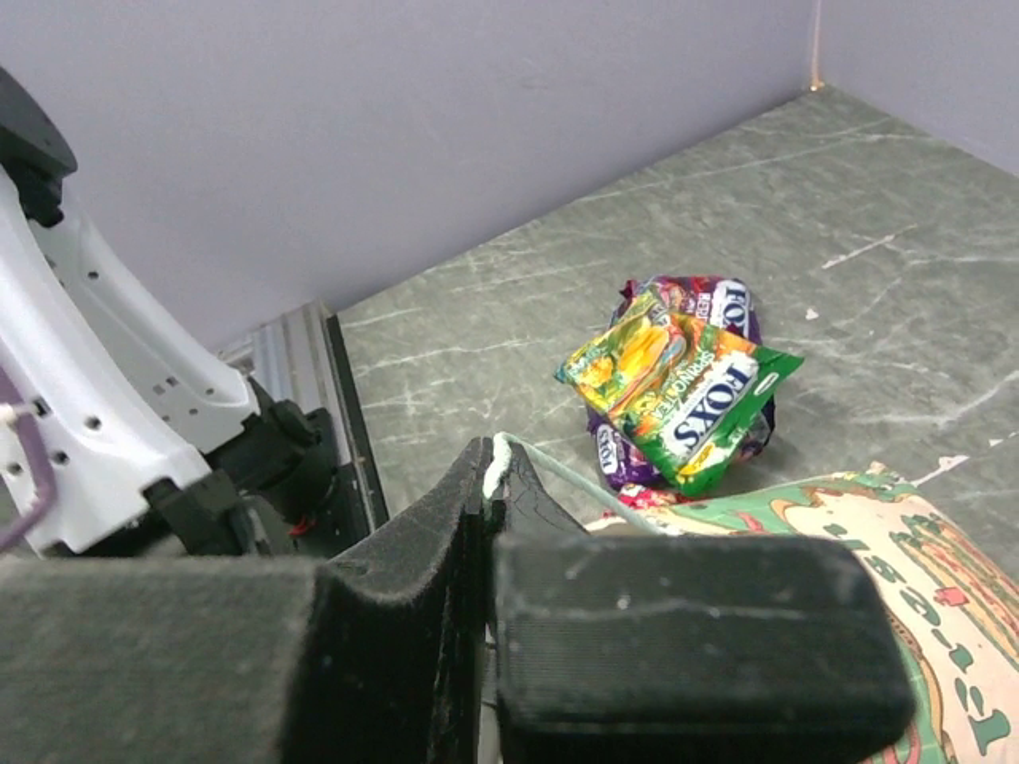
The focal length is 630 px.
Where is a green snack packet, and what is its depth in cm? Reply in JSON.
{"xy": [677, 382], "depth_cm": 48.7}
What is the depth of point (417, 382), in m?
0.664
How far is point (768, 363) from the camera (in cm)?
48.1
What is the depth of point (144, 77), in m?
0.574
